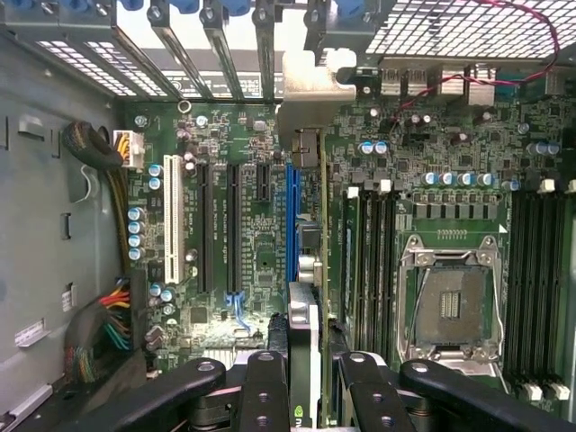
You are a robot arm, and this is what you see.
Prompt: The spot at (202, 73) nearer to the lens than the spot at (157, 248)? True or false?
Response: true

Prompt: What's the depth to the spot at (423, 21) in centimeters? Tell me briefly.
Response: Somewhere near 16.9 centimeters.

Prompt: If I'm looking through this camera, how far away is the spot at (167, 175) in centimeters? Tell me briefly.
Response: About 23.3 centimeters from the camera.

Prompt: Between the spot at (167, 175) and the spot at (157, 248), what's the distance in centimeters? Tell me briefly.
Response: Just about 5.3 centimeters.

Prompt: Give the 3D distance separating the spot at (93, 98) and the spot at (529, 100). Use centimeters. Tell me briefly.
Response: About 28.9 centimeters, straight-line.

Prompt: Distance from camera to the spot at (205, 244) minus distance to the spot at (93, 98): what is it in centimeters? Answer in a sentence.
Response: The spot at (205, 244) is farther by 3.7 centimeters.

Prompt: Compute the norm of the vector from the spot at (202, 73) to the spot at (423, 21). Use centimeters. Tell me briefly.
Response: About 11.5 centimeters apart.

Prompt: Checking: how far is the spot at (529, 100) from my camera right now in centimeters? Answer in a sentence.
Response: Its depth is about 24.5 centimeters.

